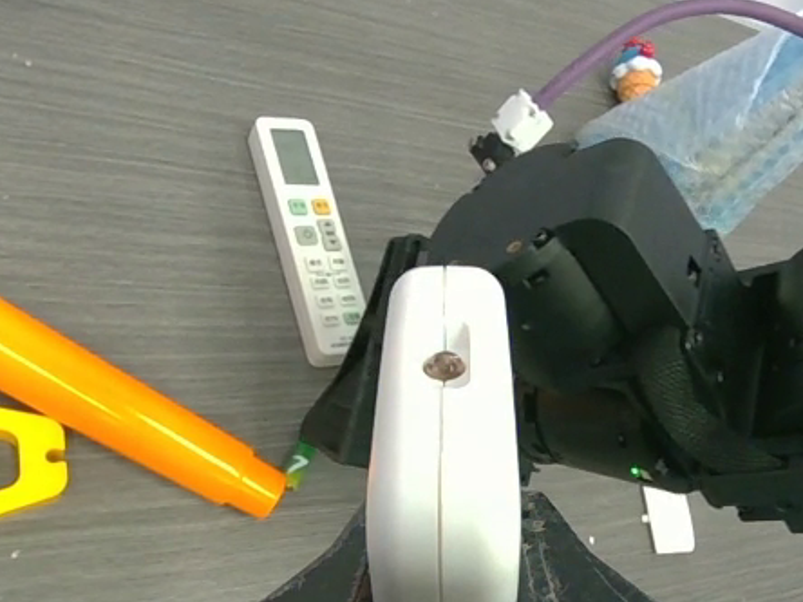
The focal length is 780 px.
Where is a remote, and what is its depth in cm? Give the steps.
Pixel: (283, 138)
Edge pixels: (278, 247), (342, 229)
Apparent span = √((342 - 278)² + (247 - 229)²) = 66 px
Physical span ≈ 3.8 cm
Depth = focal length · physical span / apparent span = 780 · 3.8 / 66 = 44.9 cm
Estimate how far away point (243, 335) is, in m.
0.416
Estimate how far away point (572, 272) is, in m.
0.210
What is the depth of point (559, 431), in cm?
27.1
